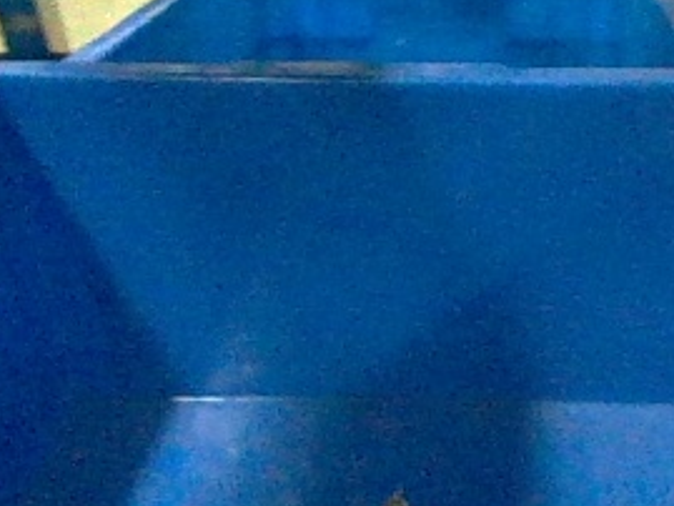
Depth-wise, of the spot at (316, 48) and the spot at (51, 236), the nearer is the spot at (51, 236).
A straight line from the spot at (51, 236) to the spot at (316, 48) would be 434 millimeters long.
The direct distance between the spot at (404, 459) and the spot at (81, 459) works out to 150 millimeters.
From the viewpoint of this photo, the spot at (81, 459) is 490 millimeters away.
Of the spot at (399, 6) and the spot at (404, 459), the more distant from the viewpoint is the spot at (399, 6).
